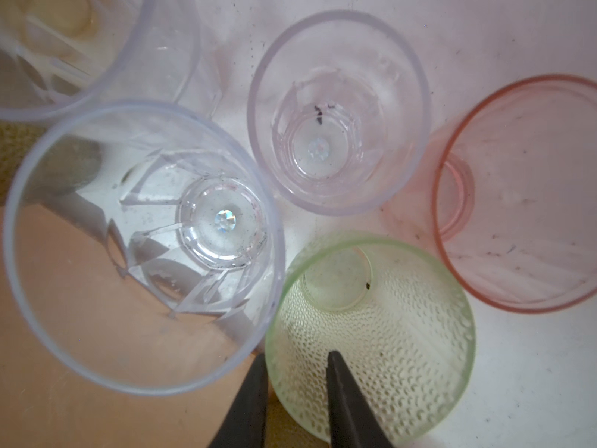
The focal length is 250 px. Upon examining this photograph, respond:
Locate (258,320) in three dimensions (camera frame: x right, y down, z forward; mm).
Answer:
(-13, 29, 80)

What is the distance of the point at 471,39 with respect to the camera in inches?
5.92

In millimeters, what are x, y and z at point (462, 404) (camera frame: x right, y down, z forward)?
(114, 117, 176)

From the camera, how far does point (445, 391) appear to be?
0.092 meters

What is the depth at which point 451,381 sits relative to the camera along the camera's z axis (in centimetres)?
9.1

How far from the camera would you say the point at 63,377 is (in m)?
0.169

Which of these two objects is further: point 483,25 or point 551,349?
point 551,349

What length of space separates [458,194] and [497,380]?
0.123 metres

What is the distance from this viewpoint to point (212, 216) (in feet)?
0.526

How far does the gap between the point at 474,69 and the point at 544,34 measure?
0.143ft

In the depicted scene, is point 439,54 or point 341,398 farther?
point 439,54

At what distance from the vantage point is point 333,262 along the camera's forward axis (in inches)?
6.48

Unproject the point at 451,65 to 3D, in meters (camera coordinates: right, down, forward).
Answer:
(0.091, -0.089, 0.152)

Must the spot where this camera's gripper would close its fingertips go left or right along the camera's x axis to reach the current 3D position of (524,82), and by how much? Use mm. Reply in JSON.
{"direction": "right", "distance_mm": 74}

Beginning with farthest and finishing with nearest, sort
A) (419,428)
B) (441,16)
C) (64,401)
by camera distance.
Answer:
(64,401) > (441,16) > (419,428)

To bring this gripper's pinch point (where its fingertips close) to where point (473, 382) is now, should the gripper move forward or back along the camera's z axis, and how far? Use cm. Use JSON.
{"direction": "forward", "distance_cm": 8.0}

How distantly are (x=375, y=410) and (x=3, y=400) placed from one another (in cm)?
25.1

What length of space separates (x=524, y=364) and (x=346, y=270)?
0.136m

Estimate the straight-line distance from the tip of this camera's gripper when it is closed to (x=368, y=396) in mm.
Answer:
39

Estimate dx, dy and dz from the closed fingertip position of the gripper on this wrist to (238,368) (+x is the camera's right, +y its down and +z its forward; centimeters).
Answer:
(-3.8, 4.2, 7.5)

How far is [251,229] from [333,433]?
109 mm

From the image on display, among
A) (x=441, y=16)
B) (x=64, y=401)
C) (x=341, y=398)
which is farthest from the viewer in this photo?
(x=64, y=401)

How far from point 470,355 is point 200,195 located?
154mm

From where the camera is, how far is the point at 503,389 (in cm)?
17.5

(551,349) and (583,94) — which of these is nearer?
(583,94)

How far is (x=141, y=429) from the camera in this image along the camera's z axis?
6.84 inches

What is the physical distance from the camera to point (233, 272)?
0.537 feet
